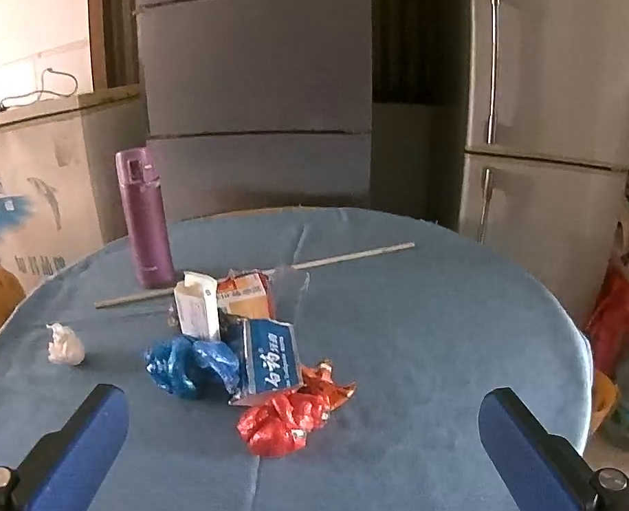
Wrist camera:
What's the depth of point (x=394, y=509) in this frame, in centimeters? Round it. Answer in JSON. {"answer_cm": 31}
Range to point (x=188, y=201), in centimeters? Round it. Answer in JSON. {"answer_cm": 108}
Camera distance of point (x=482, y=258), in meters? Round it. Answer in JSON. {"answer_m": 0.74}
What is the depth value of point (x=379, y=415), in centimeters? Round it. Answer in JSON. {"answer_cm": 42}
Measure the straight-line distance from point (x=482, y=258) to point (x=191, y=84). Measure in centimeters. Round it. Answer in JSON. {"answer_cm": 77}
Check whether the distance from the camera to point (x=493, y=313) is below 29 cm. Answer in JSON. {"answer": false}
